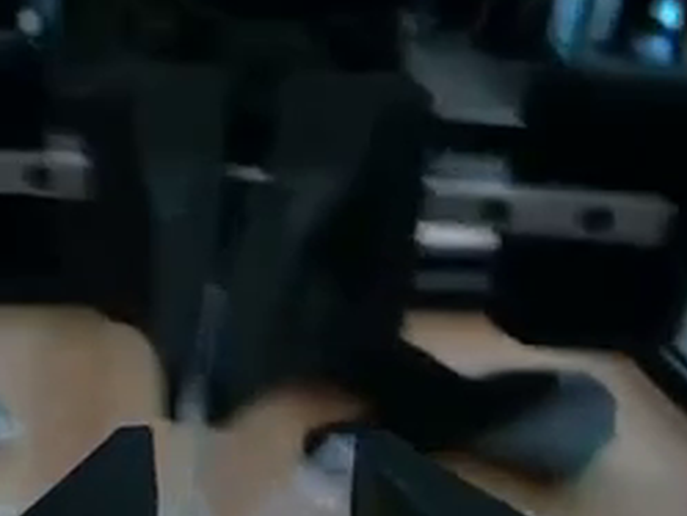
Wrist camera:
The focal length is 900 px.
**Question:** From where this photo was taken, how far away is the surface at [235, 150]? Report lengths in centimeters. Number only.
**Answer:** 18.9

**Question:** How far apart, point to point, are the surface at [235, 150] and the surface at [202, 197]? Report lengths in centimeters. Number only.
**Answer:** 2.8

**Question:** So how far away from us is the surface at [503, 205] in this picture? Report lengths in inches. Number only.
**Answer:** 8.0

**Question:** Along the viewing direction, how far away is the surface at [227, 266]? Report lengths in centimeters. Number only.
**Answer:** 15.0

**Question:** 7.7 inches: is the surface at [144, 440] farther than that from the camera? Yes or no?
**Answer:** no

